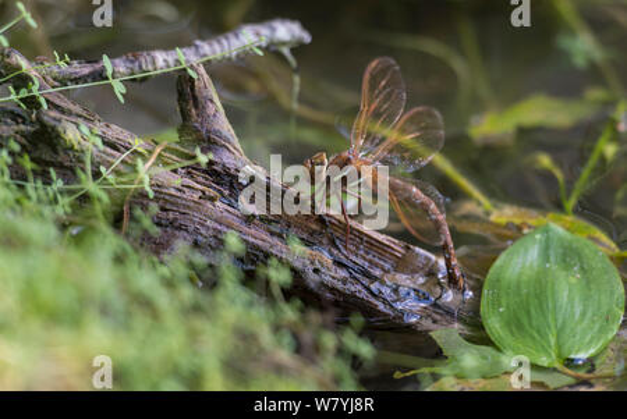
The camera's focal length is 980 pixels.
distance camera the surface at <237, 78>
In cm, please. 45.2 cm
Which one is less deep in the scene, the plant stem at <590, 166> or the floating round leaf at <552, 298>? the floating round leaf
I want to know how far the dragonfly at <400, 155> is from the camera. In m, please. 0.317 m
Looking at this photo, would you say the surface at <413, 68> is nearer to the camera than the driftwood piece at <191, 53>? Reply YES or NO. NO
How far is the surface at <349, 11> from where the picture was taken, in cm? 50.8 cm
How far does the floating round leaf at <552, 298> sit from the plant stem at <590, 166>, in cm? 11.9 cm
